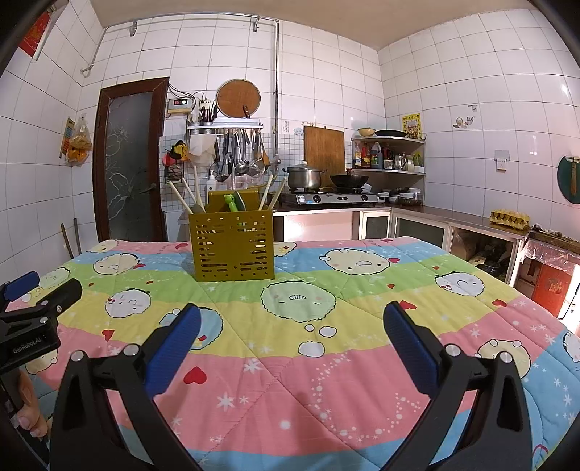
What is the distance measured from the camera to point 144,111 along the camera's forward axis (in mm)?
1284

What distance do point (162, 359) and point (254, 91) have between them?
77.87 inches

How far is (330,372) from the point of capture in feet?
0.617

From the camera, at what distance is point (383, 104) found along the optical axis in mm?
2113

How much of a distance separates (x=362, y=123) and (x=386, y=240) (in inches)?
76.96

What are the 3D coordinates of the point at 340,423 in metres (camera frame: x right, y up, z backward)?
(0.040, -0.148, -0.129)

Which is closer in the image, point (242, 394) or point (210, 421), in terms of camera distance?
point (210, 421)

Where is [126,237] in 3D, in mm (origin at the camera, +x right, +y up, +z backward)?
(-1344, 7, -1468)

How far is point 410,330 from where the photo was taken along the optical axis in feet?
0.258

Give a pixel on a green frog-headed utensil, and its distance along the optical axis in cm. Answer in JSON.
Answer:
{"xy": [229, 202], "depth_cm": 42.8}

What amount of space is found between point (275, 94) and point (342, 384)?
2017mm

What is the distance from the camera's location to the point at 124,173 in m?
1.351

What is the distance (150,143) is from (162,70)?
66.7 centimetres

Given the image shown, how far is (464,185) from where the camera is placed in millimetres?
1457

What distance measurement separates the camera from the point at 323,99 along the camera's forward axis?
1.830 m

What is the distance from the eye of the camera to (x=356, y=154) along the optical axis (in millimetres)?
2046

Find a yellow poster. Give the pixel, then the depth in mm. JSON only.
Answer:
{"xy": [411, 125], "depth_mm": 1854}

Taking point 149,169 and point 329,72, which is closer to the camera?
point 149,169

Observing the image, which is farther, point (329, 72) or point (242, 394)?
point (329, 72)
